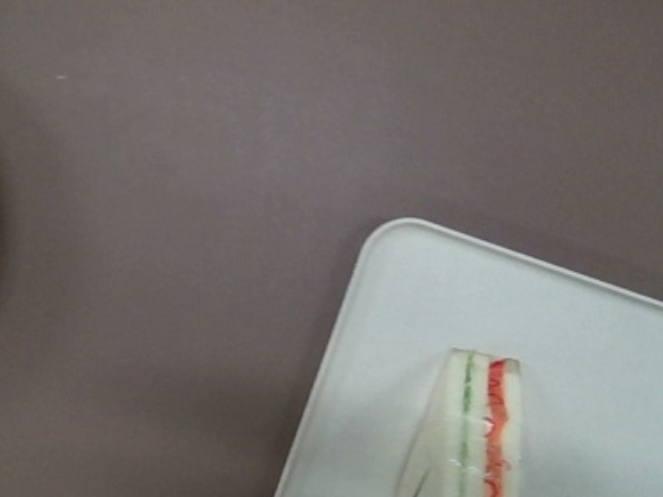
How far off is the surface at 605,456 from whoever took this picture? 494 mm
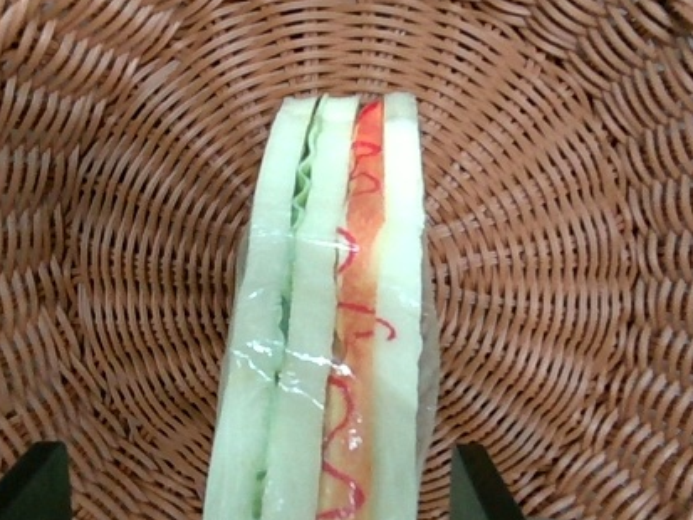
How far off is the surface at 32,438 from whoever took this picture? 233 mm
